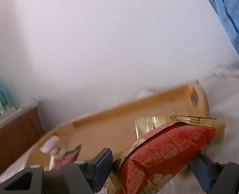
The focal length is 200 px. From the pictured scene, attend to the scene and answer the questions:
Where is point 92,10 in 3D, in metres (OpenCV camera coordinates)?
(-0.109, -0.318, 0.714)

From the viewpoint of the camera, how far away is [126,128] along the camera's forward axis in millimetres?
387

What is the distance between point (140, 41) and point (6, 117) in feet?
1.857

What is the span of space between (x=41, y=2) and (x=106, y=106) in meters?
0.520

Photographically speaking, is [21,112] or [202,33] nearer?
[202,33]

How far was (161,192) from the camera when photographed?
19.7 centimetres

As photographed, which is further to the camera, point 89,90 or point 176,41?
point 89,90

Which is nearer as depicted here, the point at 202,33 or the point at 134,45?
the point at 202,33

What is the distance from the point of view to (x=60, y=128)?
1.672 feet

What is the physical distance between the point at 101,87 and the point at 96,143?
1.407 feet

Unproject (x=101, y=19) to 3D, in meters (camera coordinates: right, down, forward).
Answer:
(-0.073, -0.282, 0.716)

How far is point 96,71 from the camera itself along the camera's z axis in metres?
0.776

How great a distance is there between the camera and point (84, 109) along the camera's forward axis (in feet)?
2.735

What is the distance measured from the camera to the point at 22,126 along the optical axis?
2.406ft

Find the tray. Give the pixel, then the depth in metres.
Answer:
(99, 125), 0.476 metres

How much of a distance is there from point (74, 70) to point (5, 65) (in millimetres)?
404

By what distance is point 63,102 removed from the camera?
33.72 inches

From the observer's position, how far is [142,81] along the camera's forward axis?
737 millimetres
